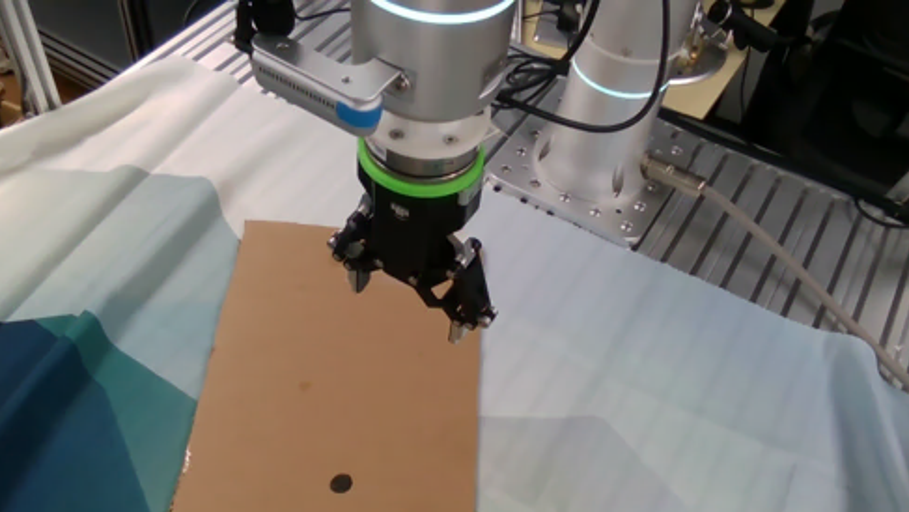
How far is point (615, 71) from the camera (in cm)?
99.8
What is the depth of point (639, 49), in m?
0.968
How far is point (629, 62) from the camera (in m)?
0.983
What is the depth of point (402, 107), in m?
0.517
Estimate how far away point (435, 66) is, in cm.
49.0
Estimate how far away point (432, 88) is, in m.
0.503
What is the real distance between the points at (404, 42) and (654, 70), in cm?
59.0
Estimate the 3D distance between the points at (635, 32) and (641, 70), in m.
0.050
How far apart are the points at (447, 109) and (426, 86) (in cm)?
2.2
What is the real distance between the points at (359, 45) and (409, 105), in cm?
4.6
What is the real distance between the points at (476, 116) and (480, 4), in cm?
8.2
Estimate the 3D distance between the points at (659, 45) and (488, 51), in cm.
54.0
